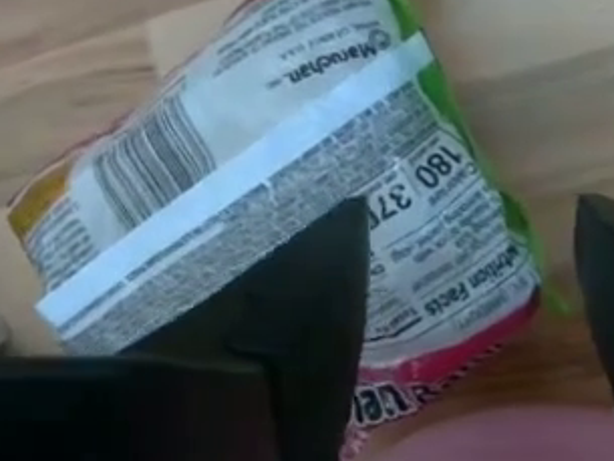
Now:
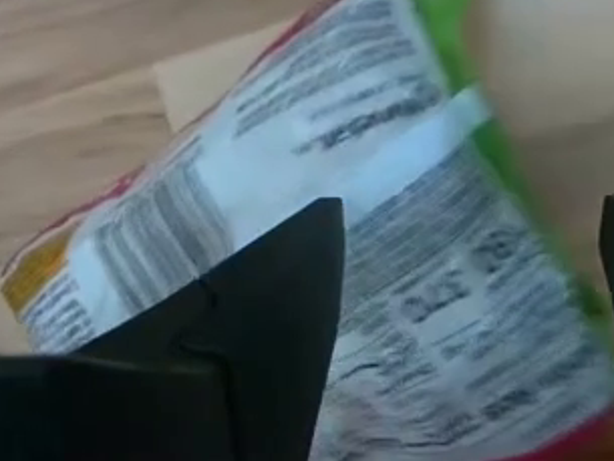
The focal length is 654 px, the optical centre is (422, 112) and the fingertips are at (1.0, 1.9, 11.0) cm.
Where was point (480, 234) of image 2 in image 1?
[422, 156]
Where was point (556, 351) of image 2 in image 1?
[485, 254]
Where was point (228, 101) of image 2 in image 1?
[209, 47]
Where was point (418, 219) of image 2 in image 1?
[369, 141]
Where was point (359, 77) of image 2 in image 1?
[321, 23]
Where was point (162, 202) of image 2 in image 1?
[151, 132]
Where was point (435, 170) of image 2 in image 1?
[384, 101]
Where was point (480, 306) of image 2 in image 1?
[422, 216]
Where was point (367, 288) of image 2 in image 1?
[327, 199]
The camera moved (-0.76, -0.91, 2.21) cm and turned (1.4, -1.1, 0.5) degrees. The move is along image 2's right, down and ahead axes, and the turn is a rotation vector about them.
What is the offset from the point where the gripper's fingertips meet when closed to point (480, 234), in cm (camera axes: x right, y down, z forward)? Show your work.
In image 1: (422, 156)
Lens distortion: small
With the camera's turn undone = (422, 156) rotated by (-1.4, 1.1, -0.5) degrees = (435, 172)
Parallax in y = 172 − 234 = -62 px
Pixels from centre = 172 − 112 = 60 px
Depth = (focal length × move down − pixels from centre × move ahead) / parallax = (654 × (-0.91) − 60 × 2.21) / (-62) = (-595.14 − 132.6) / (-62) = -727.74 / (-62) = 11.7 cm
Right of the camera = (x − centre x) × depth / focal length = (480 − 422) × 11.7 / 654 = 1.0 cm
Down from the camera = (y − centre y) × depth / focal length = (234 − 112) × 11.7 / 654 = 2.2 cm
Offset = (right, down, depth) − fingertips = (1.0, 2.2, 11.7) − (1.0, 1.9, 11.0) = (0.0, 0.3, 0.7) cm
Would closing now pinch that exact spot? maybe
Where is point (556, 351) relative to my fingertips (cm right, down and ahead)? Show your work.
In image 1: (485, 254)
Lens distortion: small
With the camera's turn undone = (485, 254) rotated by (-1.4, 1.1, -0.5) degrees = (499, 271)
Parallax in y = 271 − 351 = -80 px
Pixels from centre = 271 − 112 = 159 px
Depth = (focal length × move down − pixels from centre × move ahead) / parallax = (654 × (-0.91) − 159 × 2.21) / (-80) = (-595.14 − 351.39) / (-80) = -946.53 / (-80) = 11.8 cm
Right of the camera = (x − centre x) × depth / focal length = (556 − 422) × 11.8 / 654 = 2.4 cm
Down from the camera = (y − centre y) × depth / focal length = (351 − 112) × 11.8 / 654 = 4.3 cm
Offset = (right, down, depth) − fingertips = (2.4, 4.3, 11.8) − (1.0, 1.9, 11.0) = (1.4, 2.4, 0.8) cm
Would closing now pinch that exact spot? no
